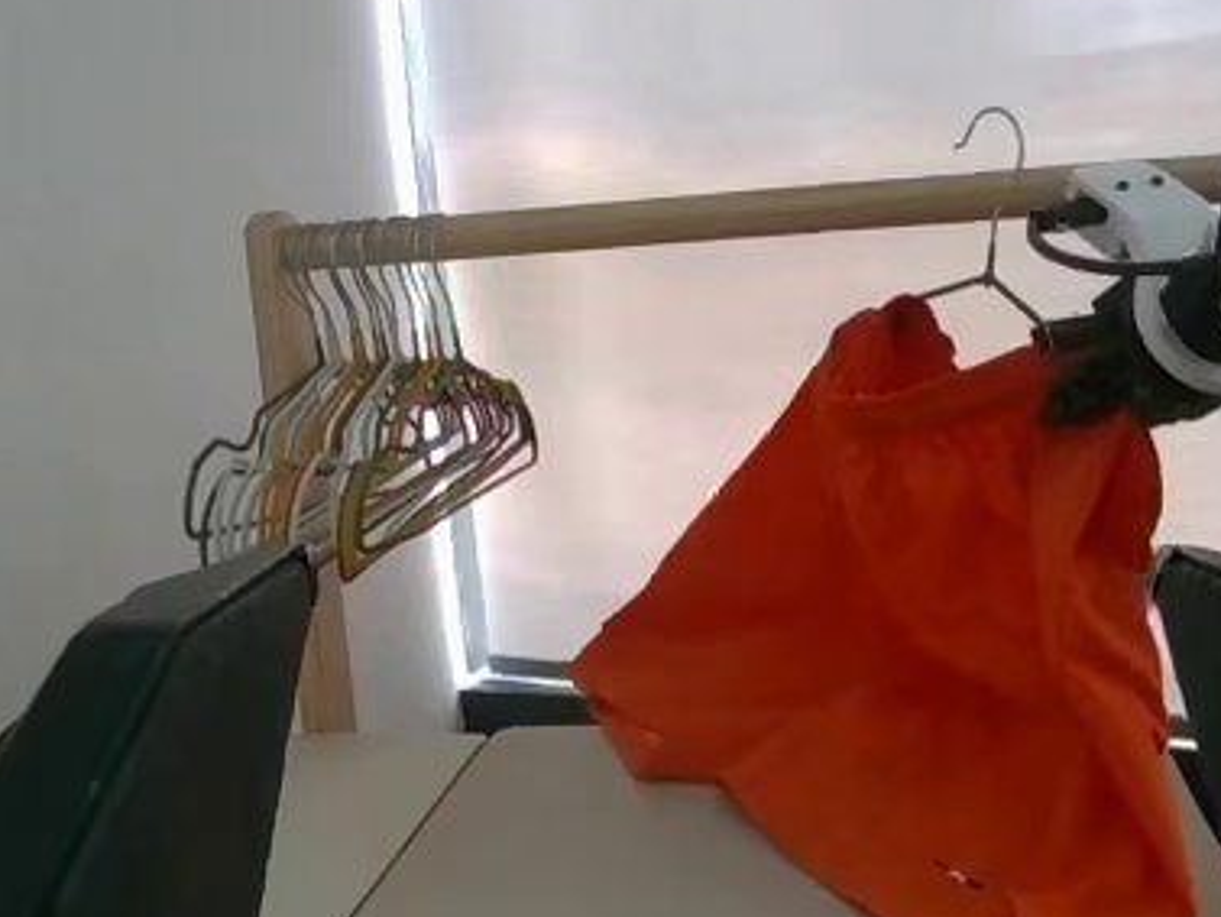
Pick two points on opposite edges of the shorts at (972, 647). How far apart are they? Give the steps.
True size ≈ 24.6 cm
Edges: (828, 885), (1116, 412)
Size in pixels = √((1116 - 828)² + (885 - 412)²) = 554 px
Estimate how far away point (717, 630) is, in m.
0.76
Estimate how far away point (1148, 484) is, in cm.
57.2
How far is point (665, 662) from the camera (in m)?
0.77
